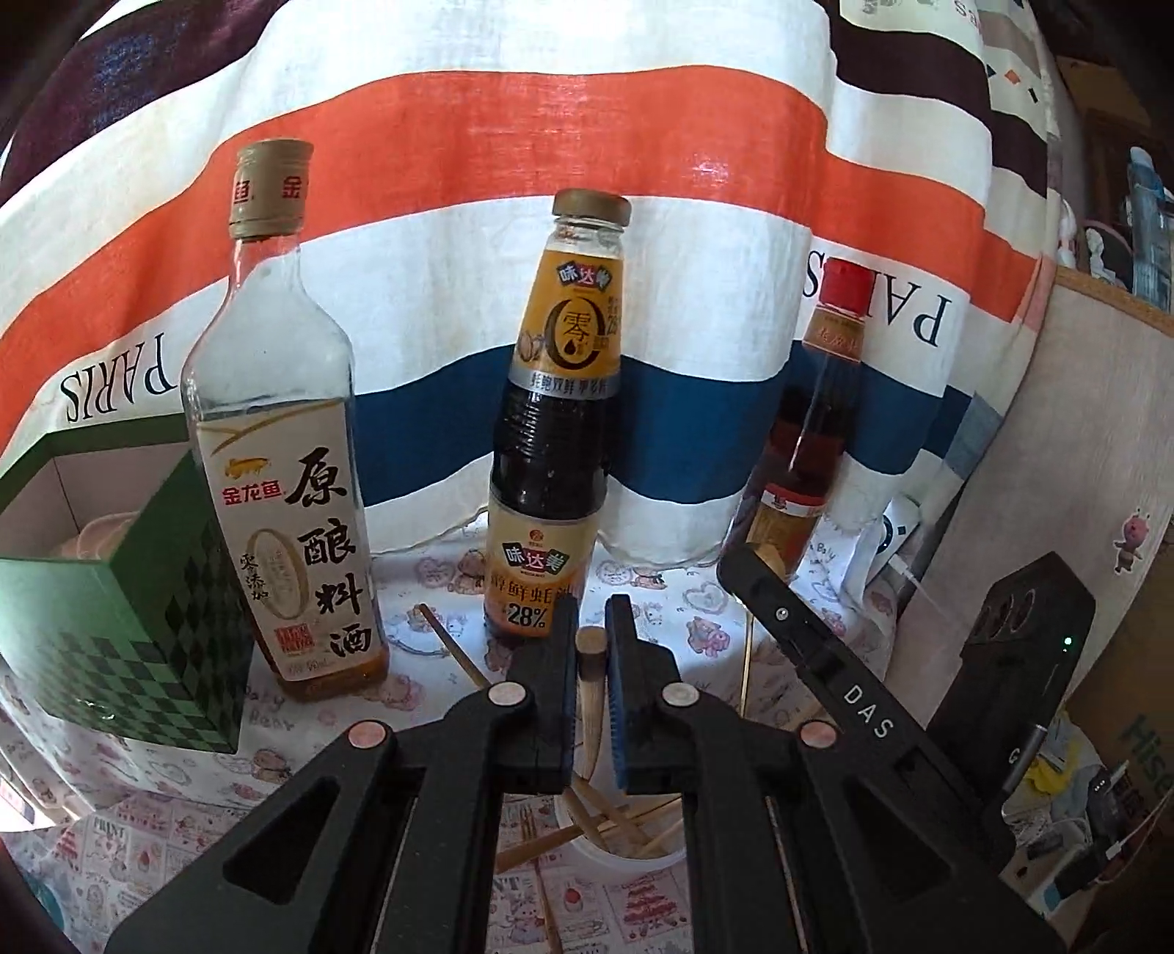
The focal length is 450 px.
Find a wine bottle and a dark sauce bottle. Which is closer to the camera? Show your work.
Wine bottle: pixel (285, 455), depth ≈ 13.5 cm
Dark sauce bottle: pixel (558, 441), depth ≈ 19.8 cm
Compare the depths: 13.5 < 19.8
Closer to the camera: wine bottle
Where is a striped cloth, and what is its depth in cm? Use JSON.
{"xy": [660, 183], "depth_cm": 15.6}
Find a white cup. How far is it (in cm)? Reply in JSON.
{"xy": [624, 844], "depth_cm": 19.3}
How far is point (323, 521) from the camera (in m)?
0.156
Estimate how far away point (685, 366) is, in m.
0.187
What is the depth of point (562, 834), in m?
0.160
